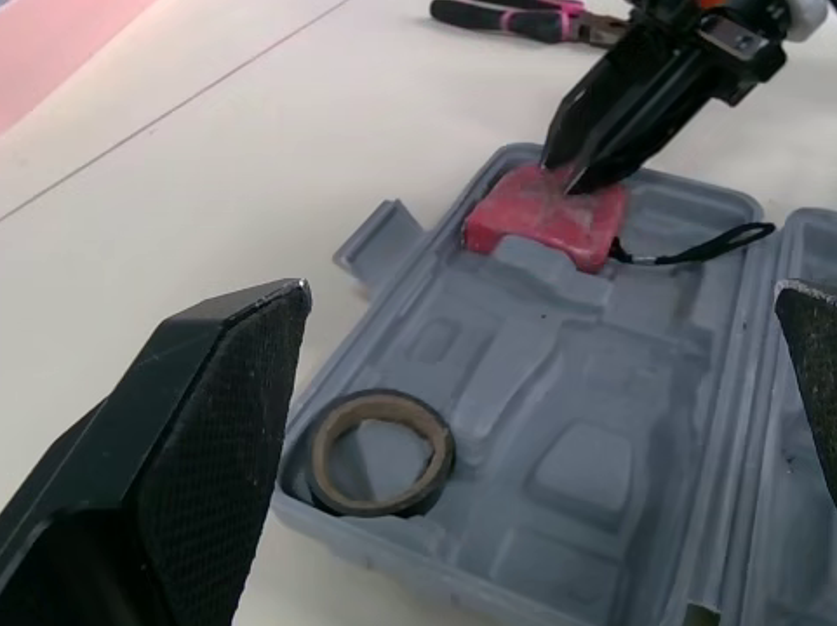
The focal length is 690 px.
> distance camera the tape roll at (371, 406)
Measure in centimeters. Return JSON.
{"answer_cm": 21.7}
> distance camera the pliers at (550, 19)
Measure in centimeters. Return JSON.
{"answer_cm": 45.5}
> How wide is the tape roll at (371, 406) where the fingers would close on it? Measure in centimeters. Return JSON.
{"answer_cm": 4.3}
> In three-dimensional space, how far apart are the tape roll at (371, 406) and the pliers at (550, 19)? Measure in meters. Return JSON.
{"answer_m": 0.322}
